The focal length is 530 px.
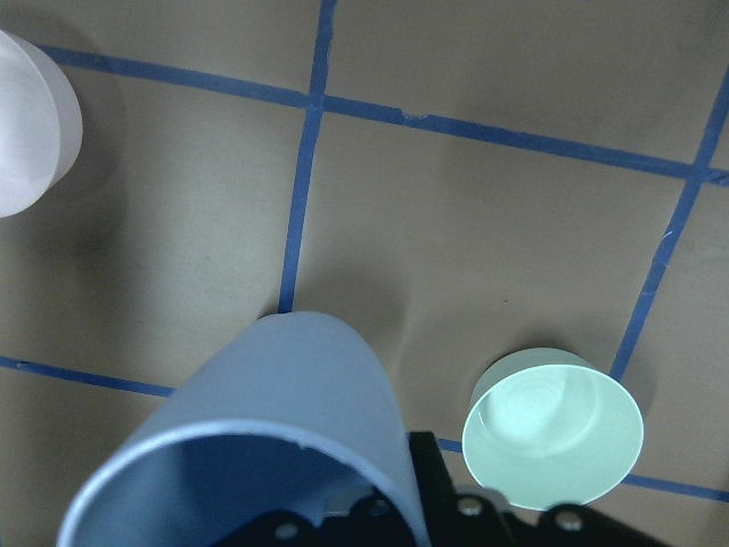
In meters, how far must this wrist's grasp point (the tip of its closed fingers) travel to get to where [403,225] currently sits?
0.212

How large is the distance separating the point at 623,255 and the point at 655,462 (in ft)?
0.573

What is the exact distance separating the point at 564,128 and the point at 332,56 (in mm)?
148

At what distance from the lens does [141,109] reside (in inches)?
13.22

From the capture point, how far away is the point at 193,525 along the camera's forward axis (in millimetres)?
176

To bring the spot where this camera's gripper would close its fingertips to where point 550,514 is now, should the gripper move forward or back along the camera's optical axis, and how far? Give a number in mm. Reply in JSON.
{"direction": "back", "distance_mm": 53}

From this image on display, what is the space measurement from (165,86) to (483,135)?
0.200m

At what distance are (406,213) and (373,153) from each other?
0.147ft

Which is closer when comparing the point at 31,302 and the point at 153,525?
the point at 153,525

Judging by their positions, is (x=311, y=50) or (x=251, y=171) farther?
(x=251, y=171)

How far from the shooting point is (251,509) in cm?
20.6

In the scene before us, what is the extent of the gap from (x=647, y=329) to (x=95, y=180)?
0.391 metres

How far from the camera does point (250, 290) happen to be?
374mm

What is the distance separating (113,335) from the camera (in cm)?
39.2

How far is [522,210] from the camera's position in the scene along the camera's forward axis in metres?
0.344

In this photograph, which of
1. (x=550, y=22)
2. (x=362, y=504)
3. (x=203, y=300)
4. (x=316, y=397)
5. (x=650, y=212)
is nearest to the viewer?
(x=362, y=504)

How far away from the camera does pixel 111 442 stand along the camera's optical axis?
0.424 m

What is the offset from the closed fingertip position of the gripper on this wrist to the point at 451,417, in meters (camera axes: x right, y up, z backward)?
(0.053, -0.050, -0.242)

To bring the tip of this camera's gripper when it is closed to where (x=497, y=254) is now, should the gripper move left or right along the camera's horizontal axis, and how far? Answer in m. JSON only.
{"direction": "right", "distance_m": 0.076}

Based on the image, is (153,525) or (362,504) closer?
(362,504)

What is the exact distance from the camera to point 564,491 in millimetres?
377

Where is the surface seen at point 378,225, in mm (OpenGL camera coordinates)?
(9, 34, -353)

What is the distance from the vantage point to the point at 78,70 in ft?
1.082

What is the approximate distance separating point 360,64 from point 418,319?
0.173 metres

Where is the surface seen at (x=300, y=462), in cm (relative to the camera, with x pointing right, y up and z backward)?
(-2.7, -7.7, -21.9)

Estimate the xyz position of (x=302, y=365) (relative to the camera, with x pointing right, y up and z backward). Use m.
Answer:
(-0.020, -0.028, -0.166)

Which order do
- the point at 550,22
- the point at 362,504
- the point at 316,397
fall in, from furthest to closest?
the point at 550,22 → the point at 316,397 → the point at 362,504
